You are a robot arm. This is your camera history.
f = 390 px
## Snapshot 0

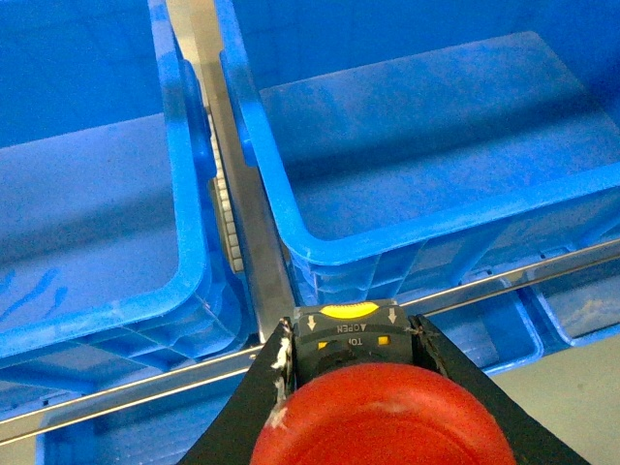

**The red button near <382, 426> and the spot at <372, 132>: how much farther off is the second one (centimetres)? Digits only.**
39.9

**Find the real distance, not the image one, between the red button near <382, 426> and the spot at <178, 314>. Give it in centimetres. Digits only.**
18.3

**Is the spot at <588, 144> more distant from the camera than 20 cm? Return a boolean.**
True

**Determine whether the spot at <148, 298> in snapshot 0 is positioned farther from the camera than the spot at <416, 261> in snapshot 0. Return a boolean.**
False

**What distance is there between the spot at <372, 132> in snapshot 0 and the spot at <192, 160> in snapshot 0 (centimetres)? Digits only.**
26.7

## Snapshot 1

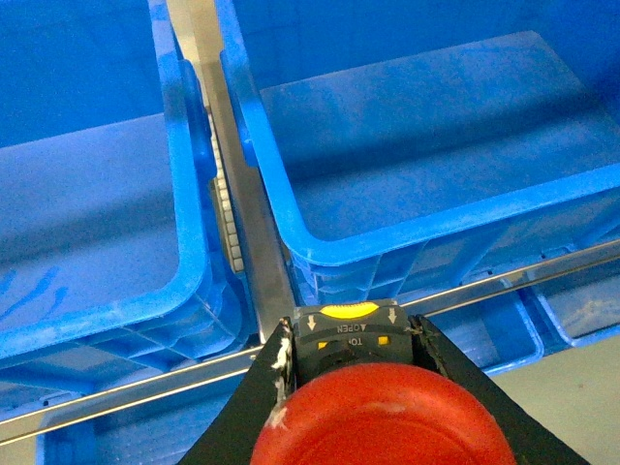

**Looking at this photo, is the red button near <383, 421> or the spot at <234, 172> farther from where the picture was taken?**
spot at <234, 172>

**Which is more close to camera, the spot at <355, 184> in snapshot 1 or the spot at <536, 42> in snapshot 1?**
spot at <355, 184> in snapshot 1

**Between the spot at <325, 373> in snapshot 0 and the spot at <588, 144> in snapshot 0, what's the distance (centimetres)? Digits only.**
50.4

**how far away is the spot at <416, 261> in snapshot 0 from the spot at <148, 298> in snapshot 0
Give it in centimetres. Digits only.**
16.6

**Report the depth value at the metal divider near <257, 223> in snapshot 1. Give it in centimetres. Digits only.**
38.6

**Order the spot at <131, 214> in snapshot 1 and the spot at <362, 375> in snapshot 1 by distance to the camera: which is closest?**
spot at <362, 375> in snapshot 1

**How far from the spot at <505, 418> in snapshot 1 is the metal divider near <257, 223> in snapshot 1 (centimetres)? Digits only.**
33.8

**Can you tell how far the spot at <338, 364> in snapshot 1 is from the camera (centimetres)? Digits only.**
8.2

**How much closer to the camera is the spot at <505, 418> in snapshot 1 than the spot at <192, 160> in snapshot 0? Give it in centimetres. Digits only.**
18.2

